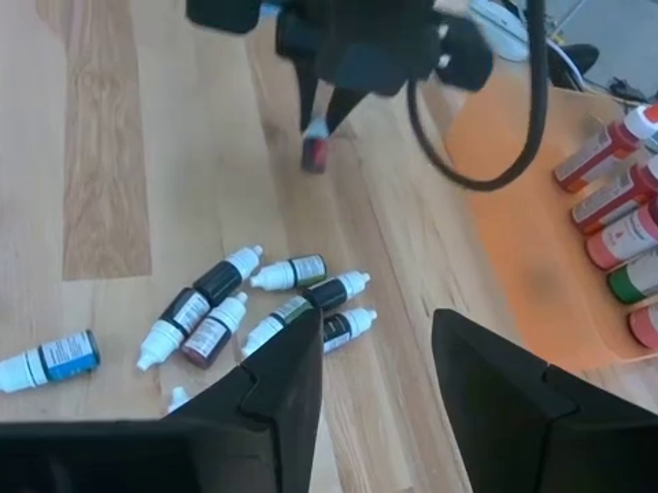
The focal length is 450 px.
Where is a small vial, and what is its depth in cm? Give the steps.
Position in the image: (65, 358)
Endpoints: (32, 349), (43, 384)
Size in the image = sqrt((43 - 32)^2 + (384 - 349)^2) = 37 px
Actual size ≈ 1.7 cm
Distance = focal length * actual size / size in the image = 450 * 1.7 / 37 = 20.7 cm
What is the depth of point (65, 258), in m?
0.248
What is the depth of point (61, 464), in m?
0.036
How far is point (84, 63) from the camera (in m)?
0.316
